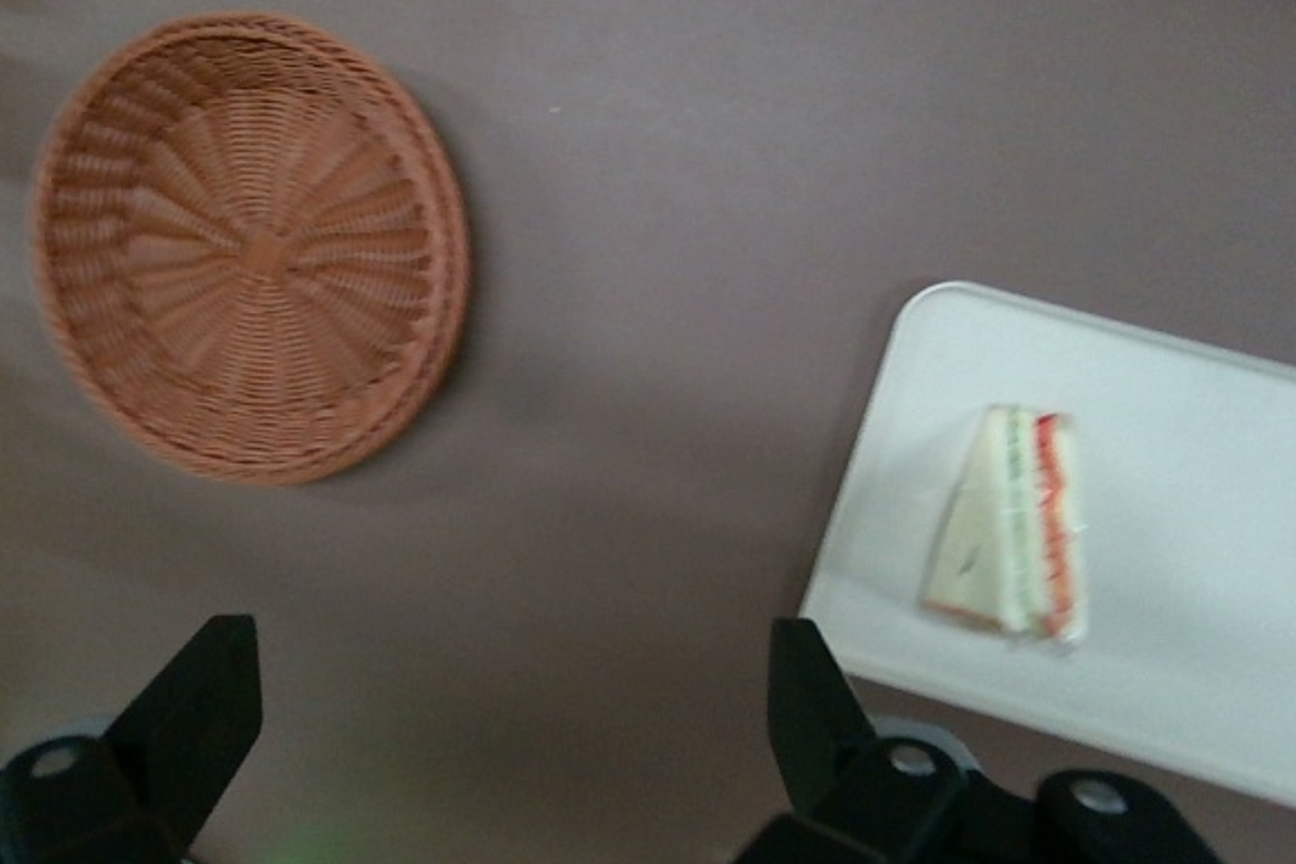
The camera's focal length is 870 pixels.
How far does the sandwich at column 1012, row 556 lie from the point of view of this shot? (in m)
Somewhere near 0.518 metres.
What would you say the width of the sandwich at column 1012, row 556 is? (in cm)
7.4 centimetres wide.
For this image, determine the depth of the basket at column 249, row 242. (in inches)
It's 22.8 inches away.
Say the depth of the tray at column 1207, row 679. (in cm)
54.7 centimetres, roughly.
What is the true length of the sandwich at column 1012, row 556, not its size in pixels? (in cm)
Approximately 13.9 centimetres.
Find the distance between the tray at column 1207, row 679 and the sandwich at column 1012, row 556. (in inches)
Around 6.5 inches, point to point.
